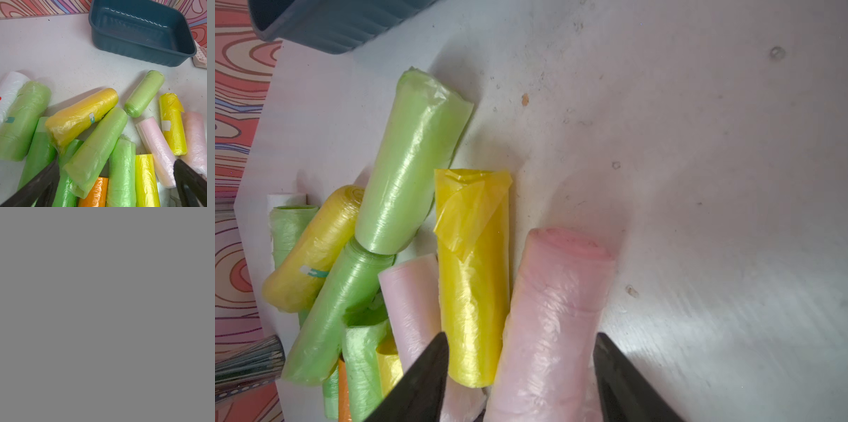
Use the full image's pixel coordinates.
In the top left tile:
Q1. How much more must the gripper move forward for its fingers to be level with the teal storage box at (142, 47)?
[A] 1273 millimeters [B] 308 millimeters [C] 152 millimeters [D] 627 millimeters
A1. B

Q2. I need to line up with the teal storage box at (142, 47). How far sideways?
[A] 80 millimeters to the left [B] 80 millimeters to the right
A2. B

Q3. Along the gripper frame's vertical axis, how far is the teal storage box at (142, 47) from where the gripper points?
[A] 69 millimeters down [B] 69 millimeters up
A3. B

